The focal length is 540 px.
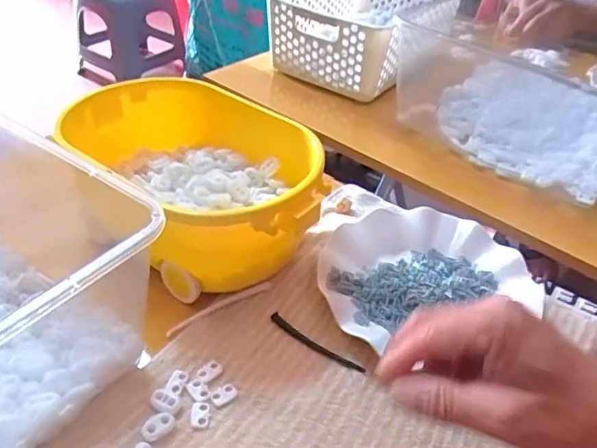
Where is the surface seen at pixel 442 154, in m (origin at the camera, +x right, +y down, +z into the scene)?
(0.176, -0.085, 0.662)

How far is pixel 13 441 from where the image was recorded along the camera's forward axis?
319mm

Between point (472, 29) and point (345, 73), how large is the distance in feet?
1.420

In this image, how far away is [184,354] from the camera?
16.07 inches

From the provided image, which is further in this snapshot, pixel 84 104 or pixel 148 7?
pixel 148 7

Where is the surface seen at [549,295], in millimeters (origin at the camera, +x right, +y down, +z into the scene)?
(226, 64, 488)

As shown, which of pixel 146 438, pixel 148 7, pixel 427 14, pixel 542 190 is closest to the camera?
pixel 146 438

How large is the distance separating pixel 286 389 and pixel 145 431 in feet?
0.328

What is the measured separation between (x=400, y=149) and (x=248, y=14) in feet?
2.438

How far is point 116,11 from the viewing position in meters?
1.727

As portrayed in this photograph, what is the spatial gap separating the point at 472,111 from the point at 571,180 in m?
0.185

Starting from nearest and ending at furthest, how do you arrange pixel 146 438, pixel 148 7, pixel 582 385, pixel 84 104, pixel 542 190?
1. pixel 582 385
2. pixel 146 438
3. pixel 84 104
4. pixel 542 190
5. pixel 148 7

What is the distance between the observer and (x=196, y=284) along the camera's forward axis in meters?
0.436

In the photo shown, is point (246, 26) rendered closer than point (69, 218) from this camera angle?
No

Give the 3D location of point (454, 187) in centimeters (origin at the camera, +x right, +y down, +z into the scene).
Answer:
(18.2, -4.2, 63.2)

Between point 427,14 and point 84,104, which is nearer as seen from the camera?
point 84,104

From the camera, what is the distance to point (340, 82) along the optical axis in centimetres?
75.2

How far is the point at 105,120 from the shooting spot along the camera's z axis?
0.526 metres

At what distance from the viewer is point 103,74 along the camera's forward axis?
1.835 metres

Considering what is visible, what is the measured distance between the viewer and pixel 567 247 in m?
0.560

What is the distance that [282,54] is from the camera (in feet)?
2.585

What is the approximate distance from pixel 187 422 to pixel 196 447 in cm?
2.0

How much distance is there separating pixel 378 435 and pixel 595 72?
2.424 ft
